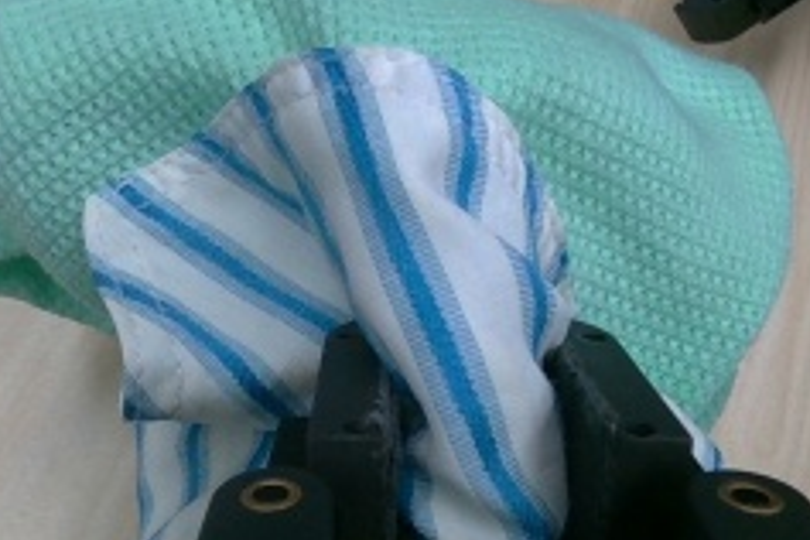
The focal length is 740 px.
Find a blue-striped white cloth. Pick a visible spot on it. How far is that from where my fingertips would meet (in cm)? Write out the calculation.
Where the fingertips would meet: pixel (463, 381), depth ≈ 11.4 cm
Blue-striped white cloth: pixel (346, 206), depth ≈ 8.5 cm
Forward = object depth − fingertip depth = 8.5 − 11.4 = -2.9 cm
Right of the fingertips ≈ -1.6 cm
Down from the fingertips ≈ -2.2 cm
Total distance = √(forward² + right² + down²) = √((-2.9)² + (-1.6)² + (-2.2)²) = 4.0 cm
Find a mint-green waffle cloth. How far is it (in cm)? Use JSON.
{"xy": [56, 83], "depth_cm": 10.1}
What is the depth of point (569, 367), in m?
0.089
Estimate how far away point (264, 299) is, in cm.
9.8
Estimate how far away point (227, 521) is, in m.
0.067
